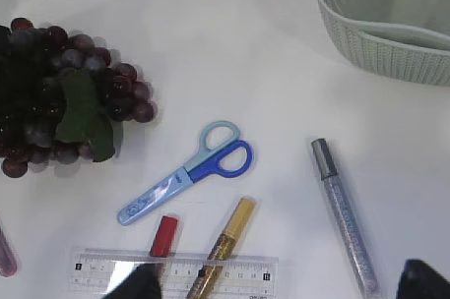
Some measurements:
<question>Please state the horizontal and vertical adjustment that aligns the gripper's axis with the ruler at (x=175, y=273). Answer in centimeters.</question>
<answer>7.4 cm left / 15.1 cm down</answer>
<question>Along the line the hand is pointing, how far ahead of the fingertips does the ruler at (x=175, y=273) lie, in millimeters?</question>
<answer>Roughly 209 mm</answer>
